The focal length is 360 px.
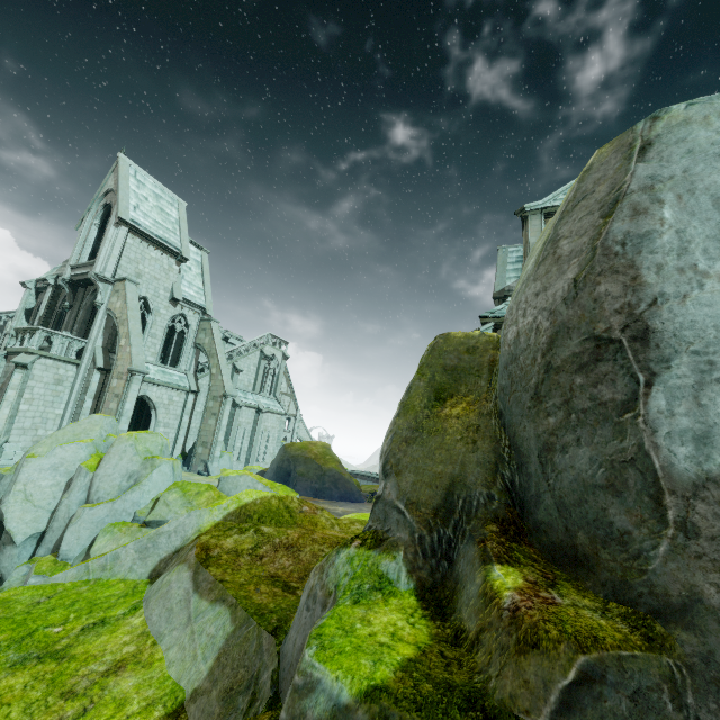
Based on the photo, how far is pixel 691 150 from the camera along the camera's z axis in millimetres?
1797

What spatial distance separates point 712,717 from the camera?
3.64 feet

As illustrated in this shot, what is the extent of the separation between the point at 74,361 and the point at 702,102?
90.8 ft

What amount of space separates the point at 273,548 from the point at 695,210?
4437 millimetres

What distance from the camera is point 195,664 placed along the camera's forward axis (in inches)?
107

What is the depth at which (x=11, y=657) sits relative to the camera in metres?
2.89

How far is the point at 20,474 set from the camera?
15.8 metres

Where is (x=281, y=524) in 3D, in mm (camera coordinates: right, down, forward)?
(-1000, 2108, 4605)

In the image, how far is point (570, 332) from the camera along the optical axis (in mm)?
1887

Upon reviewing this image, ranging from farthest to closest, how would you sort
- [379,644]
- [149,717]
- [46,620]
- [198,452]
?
[198,452]
[46,620]
[149,717]
[379,644]

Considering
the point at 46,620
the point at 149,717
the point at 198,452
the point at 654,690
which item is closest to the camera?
the point at 654,690

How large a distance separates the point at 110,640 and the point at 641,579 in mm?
4044

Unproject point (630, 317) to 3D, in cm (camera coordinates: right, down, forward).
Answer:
(125, -20, 167)

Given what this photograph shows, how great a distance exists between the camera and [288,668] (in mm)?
2166

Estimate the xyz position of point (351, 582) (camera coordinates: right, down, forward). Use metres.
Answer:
(-0.05, 1.26, 2.04)

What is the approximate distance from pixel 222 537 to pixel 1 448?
75.2 ft

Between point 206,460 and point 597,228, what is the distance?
89.0ft

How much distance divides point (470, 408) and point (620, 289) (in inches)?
48.3

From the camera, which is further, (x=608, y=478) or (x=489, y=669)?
(x=608, y=478)

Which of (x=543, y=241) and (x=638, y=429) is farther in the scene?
(x=543, y=241)

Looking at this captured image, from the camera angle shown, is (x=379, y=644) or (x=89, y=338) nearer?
(x=379, y=644)

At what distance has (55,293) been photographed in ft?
87.1

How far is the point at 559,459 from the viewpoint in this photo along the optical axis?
1853mm
